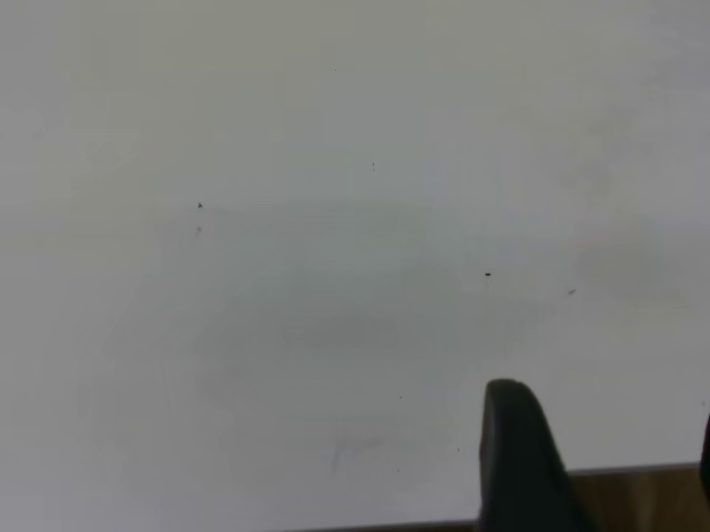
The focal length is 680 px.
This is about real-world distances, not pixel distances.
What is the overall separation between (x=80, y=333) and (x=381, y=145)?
0.252m

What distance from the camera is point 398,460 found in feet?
1.361

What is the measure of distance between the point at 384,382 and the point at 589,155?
238mm

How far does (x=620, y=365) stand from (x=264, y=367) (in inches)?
9.08

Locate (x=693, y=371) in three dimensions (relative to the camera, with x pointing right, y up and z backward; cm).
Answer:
(21.3, -6.3, -44.1)

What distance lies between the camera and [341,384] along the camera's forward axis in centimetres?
43.6

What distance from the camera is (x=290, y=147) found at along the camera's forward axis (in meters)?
0.518

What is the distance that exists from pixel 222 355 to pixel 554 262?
0.773 feet

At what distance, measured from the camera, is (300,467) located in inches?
16.26

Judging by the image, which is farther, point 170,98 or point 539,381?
point 170,98

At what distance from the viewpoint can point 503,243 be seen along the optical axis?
483 mm

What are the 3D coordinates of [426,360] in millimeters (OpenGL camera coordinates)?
(42, -57, -443)

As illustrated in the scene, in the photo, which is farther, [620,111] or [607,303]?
[620,111]

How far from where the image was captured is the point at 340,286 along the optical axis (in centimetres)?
46.7

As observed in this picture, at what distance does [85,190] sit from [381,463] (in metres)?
0.291

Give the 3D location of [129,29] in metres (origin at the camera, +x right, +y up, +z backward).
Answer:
(-0.194, 0.204, -0.571)

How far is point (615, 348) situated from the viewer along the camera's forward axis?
0.448m

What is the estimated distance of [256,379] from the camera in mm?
437

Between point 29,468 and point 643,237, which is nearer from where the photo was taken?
point 29,468

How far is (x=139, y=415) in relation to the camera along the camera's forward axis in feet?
1.400

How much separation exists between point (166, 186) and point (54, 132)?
103mm
